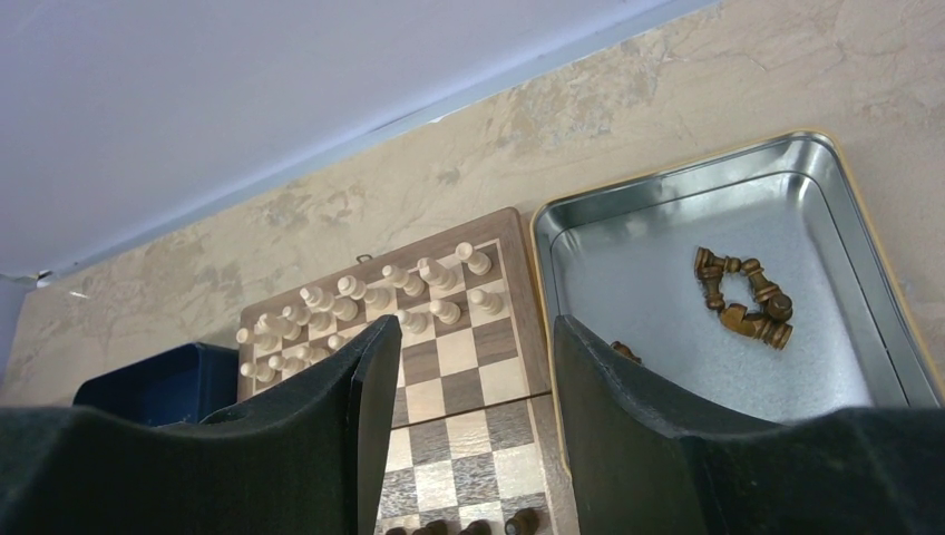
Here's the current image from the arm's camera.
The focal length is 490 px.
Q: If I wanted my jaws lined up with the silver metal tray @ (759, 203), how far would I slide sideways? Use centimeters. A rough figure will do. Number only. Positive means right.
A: 19
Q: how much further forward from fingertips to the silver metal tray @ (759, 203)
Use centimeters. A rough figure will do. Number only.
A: 16
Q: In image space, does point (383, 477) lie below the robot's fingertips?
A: yes
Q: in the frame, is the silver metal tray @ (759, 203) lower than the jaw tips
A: no
